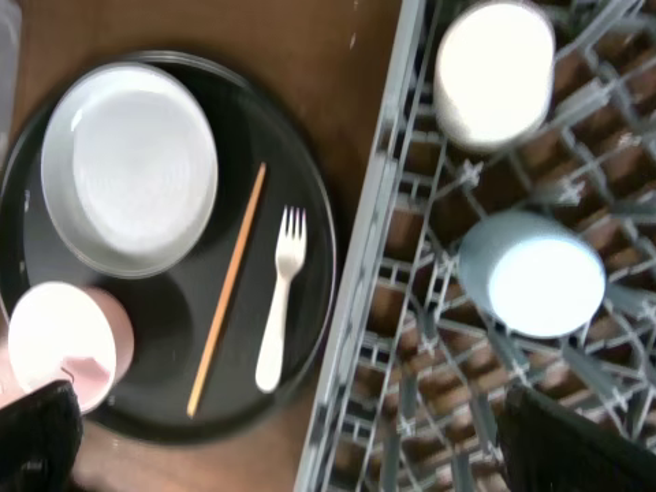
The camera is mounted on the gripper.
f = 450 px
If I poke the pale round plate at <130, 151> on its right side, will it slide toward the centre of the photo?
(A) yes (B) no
(B)
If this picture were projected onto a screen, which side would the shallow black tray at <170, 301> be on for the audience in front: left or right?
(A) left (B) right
(A)
